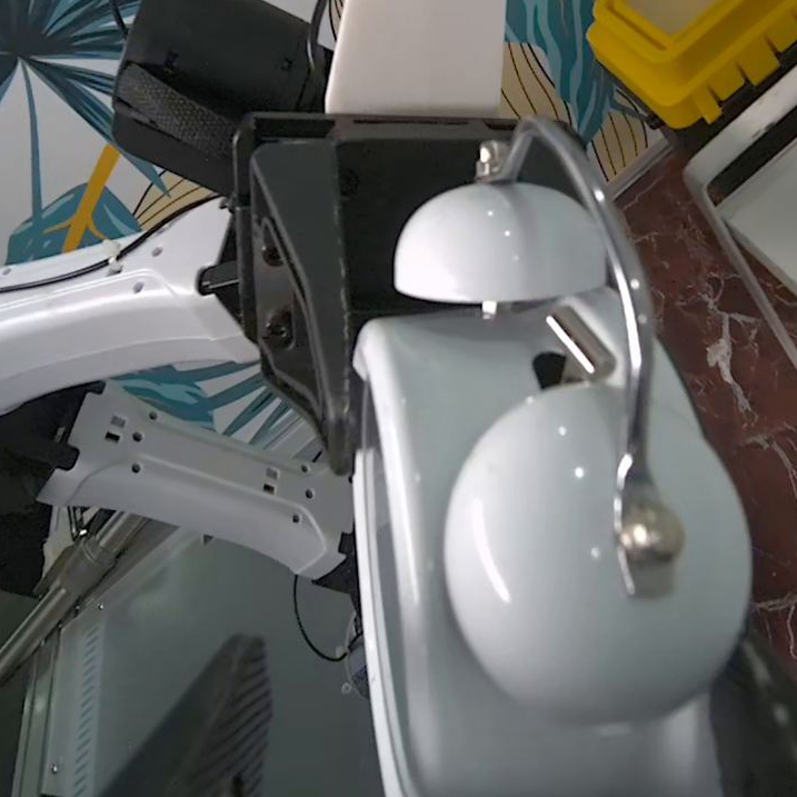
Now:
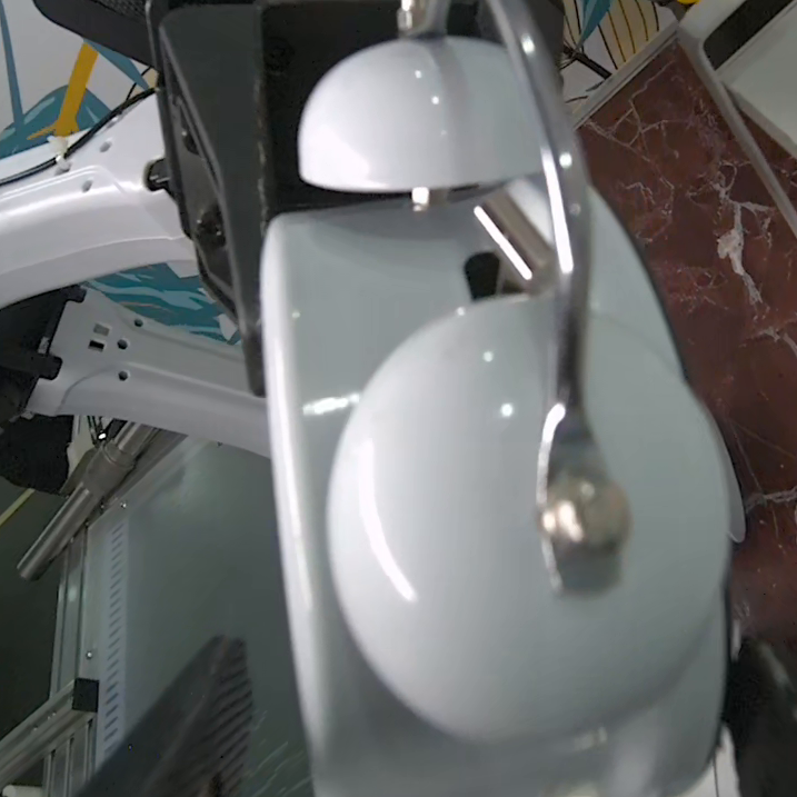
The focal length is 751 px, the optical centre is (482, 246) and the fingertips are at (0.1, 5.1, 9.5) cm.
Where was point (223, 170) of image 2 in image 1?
[310, 281]
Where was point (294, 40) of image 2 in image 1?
[360, 170]
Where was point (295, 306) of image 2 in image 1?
[402, 393]
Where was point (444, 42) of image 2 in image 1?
[514, 187]
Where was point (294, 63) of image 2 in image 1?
[360, 190]
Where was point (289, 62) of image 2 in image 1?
[355, 189]
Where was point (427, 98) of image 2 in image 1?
[501, 231]
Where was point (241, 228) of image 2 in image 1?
[328, 330]
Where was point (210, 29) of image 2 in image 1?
[294, 162]
